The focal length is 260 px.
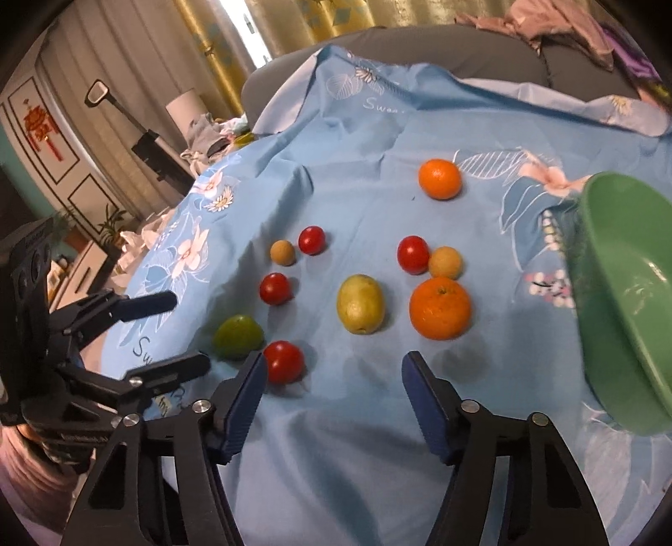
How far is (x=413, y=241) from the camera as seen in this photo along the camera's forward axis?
19.1cm

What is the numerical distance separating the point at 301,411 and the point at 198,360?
6.8cm

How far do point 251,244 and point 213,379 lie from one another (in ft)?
0.458

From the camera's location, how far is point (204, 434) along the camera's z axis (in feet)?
0.202

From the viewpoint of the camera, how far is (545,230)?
0.485 ft

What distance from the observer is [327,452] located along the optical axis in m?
0.122

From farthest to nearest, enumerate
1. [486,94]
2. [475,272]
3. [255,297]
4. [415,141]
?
1. [486,94]
2. [415,141]
3. [255,297]
4. [475,272]

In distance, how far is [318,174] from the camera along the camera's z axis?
12.24 inches

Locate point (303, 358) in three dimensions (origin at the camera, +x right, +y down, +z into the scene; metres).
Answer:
(-0.024, 0.053, 0.192)

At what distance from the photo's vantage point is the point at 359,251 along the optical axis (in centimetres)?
23.9

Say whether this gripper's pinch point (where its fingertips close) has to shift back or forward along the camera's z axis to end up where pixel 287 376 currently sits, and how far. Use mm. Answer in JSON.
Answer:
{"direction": "forward", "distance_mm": 40}

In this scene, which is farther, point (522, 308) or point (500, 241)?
point (500, 241)

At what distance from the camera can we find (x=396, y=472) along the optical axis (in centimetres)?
11.3

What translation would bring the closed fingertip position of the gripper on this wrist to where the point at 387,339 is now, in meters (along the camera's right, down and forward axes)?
(0.037, 0.000, 0.050)

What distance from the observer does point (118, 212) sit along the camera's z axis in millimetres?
1621

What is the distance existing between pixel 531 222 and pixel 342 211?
7.73 inches

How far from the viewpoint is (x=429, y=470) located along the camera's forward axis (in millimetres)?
108

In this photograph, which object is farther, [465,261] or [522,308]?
[465,261]

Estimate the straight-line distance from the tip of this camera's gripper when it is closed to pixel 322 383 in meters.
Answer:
0.055

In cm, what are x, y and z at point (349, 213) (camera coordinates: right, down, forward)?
(1.6, -8.1, 27.5)

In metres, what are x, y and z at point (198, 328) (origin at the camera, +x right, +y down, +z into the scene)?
(-0.119, 0.035, 0.201)

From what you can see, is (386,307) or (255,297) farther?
(255,297)

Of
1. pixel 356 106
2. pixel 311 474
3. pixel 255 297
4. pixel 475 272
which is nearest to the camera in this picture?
pixel 311 474

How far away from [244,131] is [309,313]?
687mm

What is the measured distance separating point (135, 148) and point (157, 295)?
4.302 feet

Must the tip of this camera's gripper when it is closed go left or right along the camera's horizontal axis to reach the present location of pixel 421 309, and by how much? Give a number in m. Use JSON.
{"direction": "right", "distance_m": 0.052}

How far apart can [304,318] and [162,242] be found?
14.20 inches
